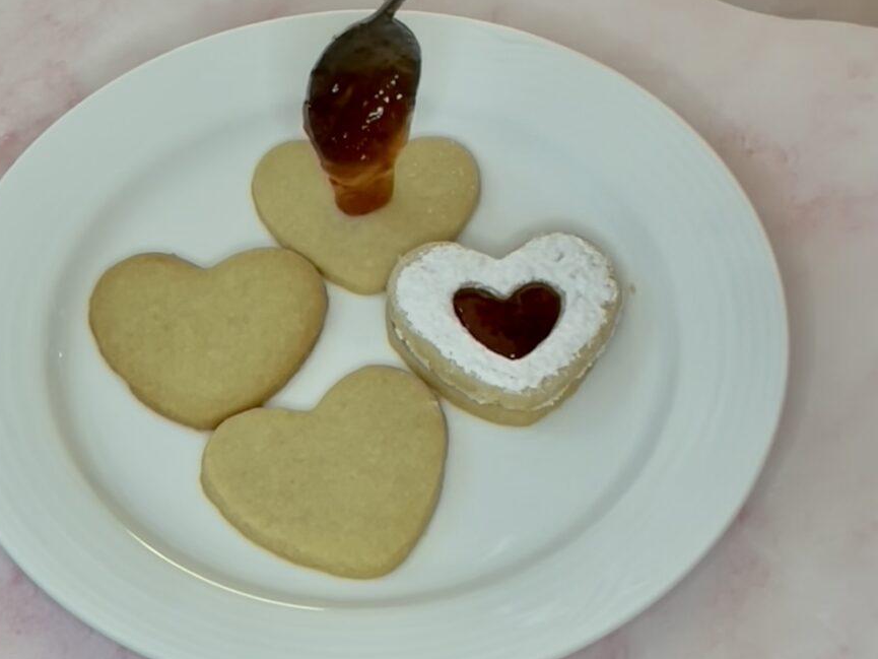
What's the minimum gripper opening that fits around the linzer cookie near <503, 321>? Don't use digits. Fifty-eight millimetres
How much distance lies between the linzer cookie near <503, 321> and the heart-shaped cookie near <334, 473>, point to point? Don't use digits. Sixty millimetres
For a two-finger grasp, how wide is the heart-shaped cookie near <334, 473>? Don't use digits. Fifty-eight millimetres
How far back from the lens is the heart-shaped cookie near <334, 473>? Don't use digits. Four hundred eighty-five millimetres
